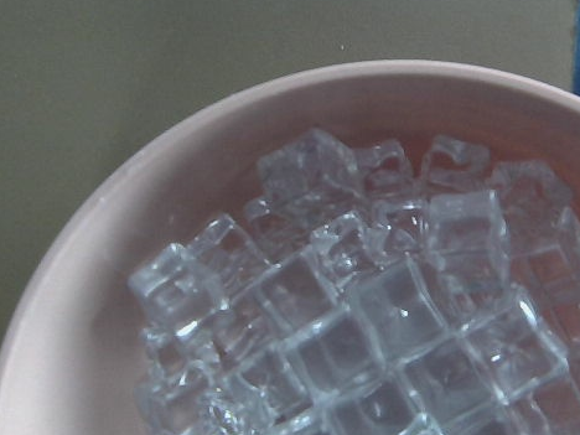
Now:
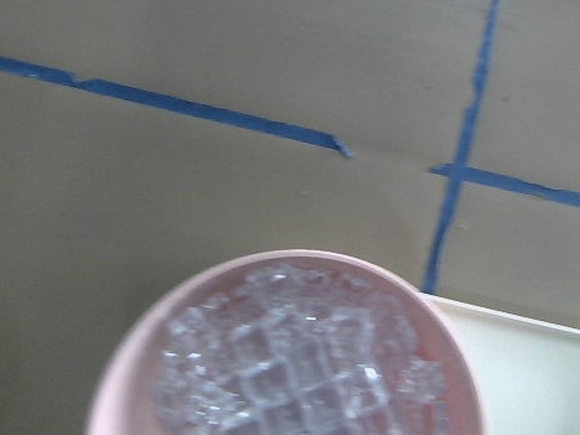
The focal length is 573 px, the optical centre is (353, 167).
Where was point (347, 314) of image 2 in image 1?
[455, 207]
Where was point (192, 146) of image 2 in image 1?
[154, 10]
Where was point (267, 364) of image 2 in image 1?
[323, 325]
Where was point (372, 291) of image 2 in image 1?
[495, 161]
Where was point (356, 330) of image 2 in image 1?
[477, 236]
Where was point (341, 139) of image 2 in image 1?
out of view
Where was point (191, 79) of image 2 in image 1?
out of view
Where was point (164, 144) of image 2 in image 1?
[110, 15]
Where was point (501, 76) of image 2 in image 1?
out of view
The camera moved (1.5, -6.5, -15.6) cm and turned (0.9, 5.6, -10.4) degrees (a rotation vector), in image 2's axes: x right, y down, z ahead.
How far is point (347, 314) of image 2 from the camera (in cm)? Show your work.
Same point in image 1: (455, 207)
Lens distortion: small
Without the rotation = (455, 207) rotated by (-0.9, -5.6, 10.4) degrees = (389, 228)
Parallax in y = 228 − 314 = -86 px
Pixels from centre = 228 − 167 = 61 px
Depth = (focal length × move down − pixels from centre × move ahead) / parallax = (573 × (-6.5) − 61 × (-15.6)) / (-86) = (-3724.5 − (-951.6)) / (-86) = -2772.9 / (-86) = 32.2 cm
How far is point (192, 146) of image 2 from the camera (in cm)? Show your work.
Same point in image 1: (154, 10)
Lens distortion: small
Without the rotation = (154, 10) rotated by (-0.9, -5.6, 10.4) degrees = (123, -26)
Parallax in y = -26 − 146 = -172 px
Pixels from centre = -26 − 167 = -193 px
Depth = (focal length × move down − pixels from centre × move ahead) / parallax = (573 × (-6.5) − (-193) × (-15.6)) / (-172) = (-3724.5 − 3010.8) / (-172) = -6735.3 / (-172) = 39.2 cm
